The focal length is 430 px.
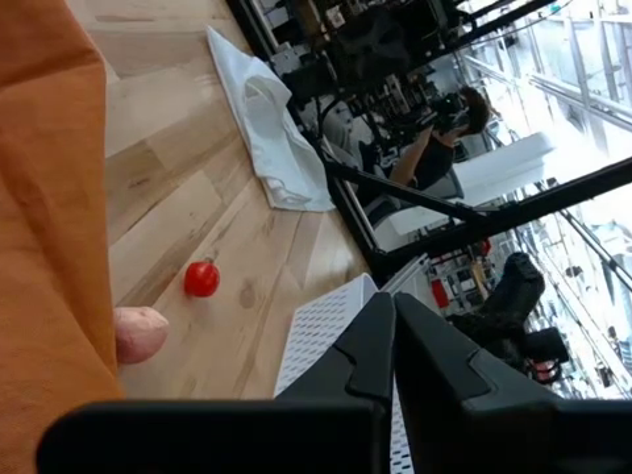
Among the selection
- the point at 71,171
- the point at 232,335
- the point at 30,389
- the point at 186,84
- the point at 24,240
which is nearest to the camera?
the point at 30,389

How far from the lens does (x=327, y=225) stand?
684 mm

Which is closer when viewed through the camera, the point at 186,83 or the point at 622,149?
the point at 186,83

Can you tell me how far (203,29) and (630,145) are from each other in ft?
13.694

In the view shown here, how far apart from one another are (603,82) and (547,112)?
0.685 m

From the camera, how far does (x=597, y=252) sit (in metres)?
4.035

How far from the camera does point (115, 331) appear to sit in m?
0.207

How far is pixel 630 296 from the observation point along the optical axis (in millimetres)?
3897

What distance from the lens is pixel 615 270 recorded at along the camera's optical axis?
392.8cm

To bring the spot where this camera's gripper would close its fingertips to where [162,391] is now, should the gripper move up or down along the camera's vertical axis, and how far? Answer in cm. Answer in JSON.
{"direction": "down", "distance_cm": 7.1}

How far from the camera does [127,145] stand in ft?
1.046

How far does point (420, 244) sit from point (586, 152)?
413.6 cm

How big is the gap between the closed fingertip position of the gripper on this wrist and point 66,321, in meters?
0.147

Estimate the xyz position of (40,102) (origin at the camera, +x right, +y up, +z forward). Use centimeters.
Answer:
(-13.5, 6.7, 22.5)

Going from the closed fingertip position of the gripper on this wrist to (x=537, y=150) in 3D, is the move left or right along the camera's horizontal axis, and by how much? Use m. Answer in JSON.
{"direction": "right", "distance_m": 1.863}

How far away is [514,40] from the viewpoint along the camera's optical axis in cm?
423.8

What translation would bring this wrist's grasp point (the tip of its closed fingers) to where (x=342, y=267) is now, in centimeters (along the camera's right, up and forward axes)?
(2.3, -2.9, 57.1)

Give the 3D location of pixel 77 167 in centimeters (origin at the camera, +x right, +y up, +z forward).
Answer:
(-11.5, 3.3, 21.9)

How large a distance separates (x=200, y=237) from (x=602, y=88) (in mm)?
4517

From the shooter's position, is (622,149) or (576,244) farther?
(576,244)

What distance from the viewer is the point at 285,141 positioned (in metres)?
0.610

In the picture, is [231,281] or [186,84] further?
[186,84]

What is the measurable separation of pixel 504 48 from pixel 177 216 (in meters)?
4.884

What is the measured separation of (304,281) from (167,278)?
0.232 metres

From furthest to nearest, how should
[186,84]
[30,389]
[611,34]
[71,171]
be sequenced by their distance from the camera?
[611,34] > [186,84] > [71,171] > [30,389]

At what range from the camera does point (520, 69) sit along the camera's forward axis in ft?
13.965

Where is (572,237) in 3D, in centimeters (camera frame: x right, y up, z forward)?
(263.9, -0.7, 412.7)
